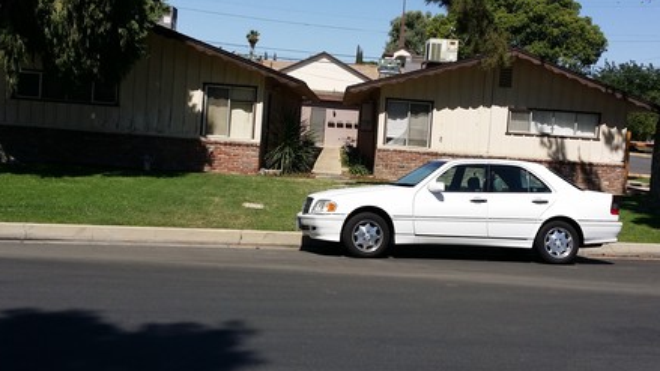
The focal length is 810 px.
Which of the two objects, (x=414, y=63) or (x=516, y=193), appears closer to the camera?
(x=516, y=193)

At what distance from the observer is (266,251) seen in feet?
38.8

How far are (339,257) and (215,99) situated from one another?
37.6 feet

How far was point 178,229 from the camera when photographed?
1257cm

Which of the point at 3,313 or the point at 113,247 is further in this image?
the point at 113,247

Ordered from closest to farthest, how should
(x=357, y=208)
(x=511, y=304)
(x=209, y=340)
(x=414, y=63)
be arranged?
(x=209, y=340), (x=511, y=304), (x=357, y=208), (x=414, y=63)

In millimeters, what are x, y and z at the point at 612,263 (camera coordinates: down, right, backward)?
(1188, 4301, -12373)

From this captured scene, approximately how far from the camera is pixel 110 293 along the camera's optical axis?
795 centimetres

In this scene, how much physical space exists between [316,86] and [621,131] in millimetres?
23701

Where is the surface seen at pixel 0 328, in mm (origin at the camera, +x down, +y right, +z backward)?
(1120, -2585, -6421)

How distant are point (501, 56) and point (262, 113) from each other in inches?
282

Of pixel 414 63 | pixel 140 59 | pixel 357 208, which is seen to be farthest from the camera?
pixel 414 63

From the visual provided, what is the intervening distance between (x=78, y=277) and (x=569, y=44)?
185 feet

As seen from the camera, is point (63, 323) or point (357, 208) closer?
point (63, 323)

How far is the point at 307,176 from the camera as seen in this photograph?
872 inches

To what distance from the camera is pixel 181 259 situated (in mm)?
10544

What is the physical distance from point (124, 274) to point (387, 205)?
383 cm

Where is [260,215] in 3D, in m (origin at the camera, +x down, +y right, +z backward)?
(0.53, -1.23, -14.49)

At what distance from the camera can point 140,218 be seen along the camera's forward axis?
524 inches

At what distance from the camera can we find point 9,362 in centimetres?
555

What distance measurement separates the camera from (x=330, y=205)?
11307 mm

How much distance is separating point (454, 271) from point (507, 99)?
13608 mm

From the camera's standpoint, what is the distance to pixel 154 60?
2182 centimetres
